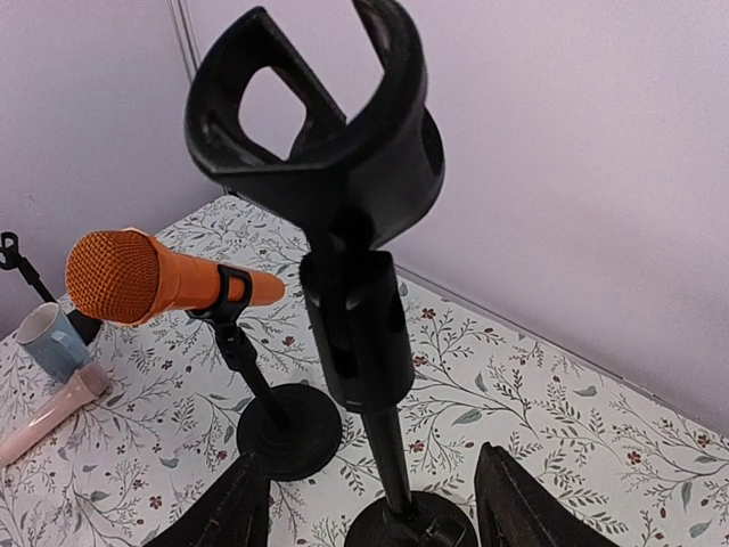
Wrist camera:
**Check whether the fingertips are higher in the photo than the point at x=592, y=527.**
Yep.

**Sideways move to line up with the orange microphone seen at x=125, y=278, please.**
Something like 106 millimeters left.

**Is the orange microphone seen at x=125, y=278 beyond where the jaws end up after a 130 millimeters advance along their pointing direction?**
nope

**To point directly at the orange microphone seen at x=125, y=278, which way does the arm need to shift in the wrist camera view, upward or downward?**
It has to go up to point at the orange microphone seen at x=125, y=278.

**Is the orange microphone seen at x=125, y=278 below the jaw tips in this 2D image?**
Nope.

